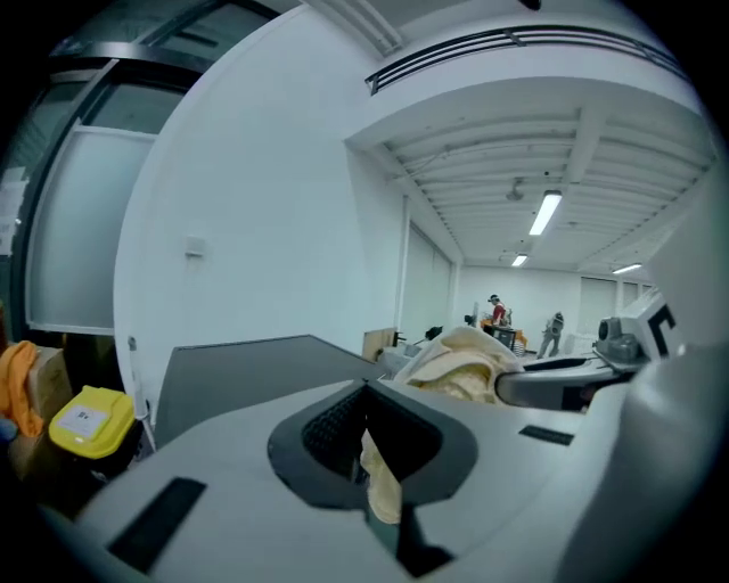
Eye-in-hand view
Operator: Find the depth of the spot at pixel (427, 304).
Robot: approximately 3.56 meters
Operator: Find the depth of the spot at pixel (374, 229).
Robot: approximately 1.63 meters
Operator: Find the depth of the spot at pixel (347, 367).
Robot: approximately 0.51 meters
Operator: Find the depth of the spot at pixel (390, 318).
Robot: approximately 2.02 meters
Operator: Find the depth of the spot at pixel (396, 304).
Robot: approximately 2.10 meters
